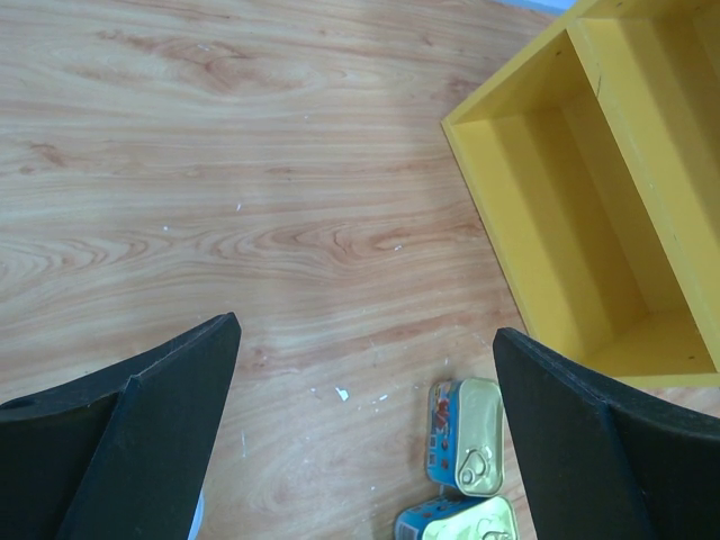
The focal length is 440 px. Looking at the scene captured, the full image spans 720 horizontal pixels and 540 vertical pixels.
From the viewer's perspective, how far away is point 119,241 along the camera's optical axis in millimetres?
341

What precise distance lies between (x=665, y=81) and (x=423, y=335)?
0.340 meters

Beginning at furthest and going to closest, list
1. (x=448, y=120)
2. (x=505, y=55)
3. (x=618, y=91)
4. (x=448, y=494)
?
(x=505, y=55) > (x=448, y=120) > (x=448, y=494) > (x=618, y=91)

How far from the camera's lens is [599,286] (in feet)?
1.895

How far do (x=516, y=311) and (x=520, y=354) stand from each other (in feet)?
1.372

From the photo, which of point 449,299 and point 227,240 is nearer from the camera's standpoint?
point 227,240

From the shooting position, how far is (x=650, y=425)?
0.068 m

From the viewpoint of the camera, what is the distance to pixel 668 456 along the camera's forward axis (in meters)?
0.063

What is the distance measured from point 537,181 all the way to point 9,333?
1.847 ft

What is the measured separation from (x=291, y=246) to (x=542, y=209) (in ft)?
1.111

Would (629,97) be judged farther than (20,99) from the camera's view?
Yes

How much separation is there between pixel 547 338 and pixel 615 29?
320 millimetres

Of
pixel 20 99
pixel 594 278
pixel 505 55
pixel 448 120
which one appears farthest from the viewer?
pixel 505 55

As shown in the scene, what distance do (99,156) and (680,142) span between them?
0.509 m

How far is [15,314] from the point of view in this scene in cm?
29.9

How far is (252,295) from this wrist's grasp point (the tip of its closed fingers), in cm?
25.0

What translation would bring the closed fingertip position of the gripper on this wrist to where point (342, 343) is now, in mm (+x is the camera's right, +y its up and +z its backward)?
(-22, -46, -258)

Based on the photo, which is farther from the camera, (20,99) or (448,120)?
(448,120)

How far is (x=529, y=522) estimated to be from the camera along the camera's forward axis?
0.456 m

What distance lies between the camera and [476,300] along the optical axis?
49.4 cm

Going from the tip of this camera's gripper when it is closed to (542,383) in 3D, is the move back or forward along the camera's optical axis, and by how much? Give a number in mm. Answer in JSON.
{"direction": "back", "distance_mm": 42}

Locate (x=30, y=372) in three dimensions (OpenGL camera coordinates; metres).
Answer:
(-0.229, -0.067, -0.296)

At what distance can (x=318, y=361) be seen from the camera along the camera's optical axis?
392mm

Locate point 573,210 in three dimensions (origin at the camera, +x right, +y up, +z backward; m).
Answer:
(0.279, 0.085, -0.590)

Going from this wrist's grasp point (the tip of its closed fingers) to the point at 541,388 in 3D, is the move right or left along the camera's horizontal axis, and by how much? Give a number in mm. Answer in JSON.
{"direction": "right", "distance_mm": 44}

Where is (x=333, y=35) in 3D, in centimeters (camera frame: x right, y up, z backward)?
(-3.7, 26.8, -48.9)

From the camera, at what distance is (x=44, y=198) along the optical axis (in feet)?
1.061
